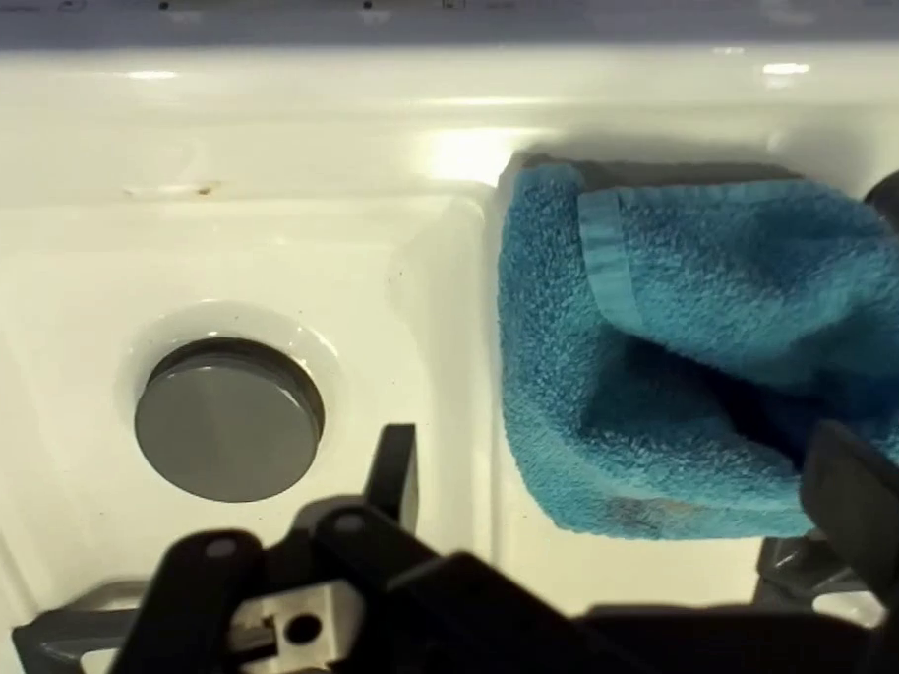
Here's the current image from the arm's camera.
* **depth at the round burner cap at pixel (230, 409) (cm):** 31.8
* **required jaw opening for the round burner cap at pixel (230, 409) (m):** 0.079
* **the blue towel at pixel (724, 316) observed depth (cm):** 24.5
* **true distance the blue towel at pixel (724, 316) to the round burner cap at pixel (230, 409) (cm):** 20.9
